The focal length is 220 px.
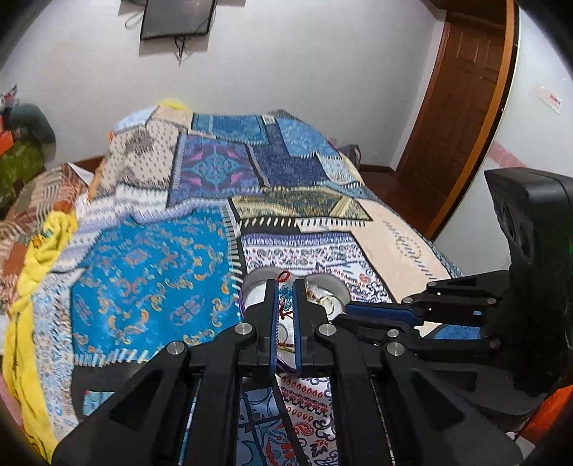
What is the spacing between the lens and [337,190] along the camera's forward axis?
0.492 m

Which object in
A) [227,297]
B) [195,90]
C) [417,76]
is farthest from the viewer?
[417,76]

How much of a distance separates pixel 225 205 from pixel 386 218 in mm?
302

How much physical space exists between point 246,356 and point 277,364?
9.5cm

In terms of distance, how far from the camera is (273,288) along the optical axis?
11.1 centimetres

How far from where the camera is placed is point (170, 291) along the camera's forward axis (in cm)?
19.7

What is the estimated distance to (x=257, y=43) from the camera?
0.959m

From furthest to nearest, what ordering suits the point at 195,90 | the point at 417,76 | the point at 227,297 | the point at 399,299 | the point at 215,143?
1. the point at 417,76
2. the point at 195,90
3. the point at 215,143
4. the point at 399,299
5. the point at 227,297

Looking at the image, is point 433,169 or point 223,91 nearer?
point 223,91

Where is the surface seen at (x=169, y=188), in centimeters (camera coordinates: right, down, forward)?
(-24.9, -8.9, 41.2)

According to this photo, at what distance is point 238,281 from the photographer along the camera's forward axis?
0.217 m

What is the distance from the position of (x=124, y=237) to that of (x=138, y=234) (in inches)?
0.94

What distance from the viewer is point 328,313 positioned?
0.619 ft

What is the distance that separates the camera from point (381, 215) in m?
0.407

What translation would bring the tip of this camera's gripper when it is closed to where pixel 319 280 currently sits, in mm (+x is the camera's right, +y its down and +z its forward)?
(32, 12, 76)

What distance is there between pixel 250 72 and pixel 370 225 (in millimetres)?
1264

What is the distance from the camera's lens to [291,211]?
331 millimetres

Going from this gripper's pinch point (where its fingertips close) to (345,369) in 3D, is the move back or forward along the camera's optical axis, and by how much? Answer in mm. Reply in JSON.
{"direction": "back", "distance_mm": 73}

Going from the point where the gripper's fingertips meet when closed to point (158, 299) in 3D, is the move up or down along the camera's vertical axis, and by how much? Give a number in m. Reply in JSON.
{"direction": "down", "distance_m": 0.032}

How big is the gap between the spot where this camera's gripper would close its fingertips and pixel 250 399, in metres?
0.104

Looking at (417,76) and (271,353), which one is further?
(417,76)

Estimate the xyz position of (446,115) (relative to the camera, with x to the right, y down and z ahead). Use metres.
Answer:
(1.365, -0.988, 1.329)

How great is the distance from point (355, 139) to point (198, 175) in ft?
5.427

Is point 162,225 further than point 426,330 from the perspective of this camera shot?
Yes

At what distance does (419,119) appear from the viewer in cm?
161.7

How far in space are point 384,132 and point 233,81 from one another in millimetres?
1415

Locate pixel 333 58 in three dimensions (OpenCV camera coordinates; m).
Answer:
(0.322, -1.200, 1.159)
